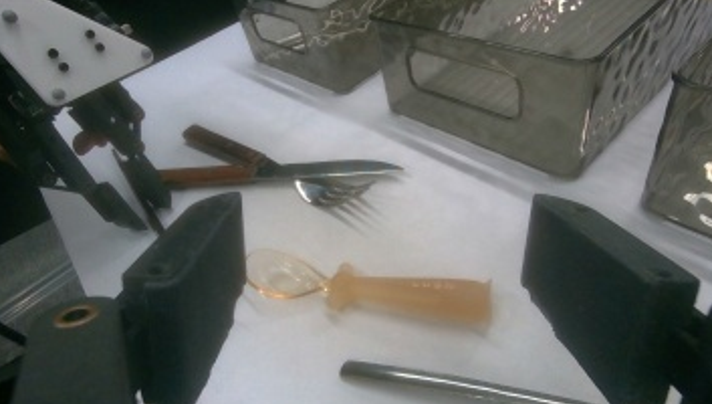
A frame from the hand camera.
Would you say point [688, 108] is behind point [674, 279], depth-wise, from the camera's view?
yes
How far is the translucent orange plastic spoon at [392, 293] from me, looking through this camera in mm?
215
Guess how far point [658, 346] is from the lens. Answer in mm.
71
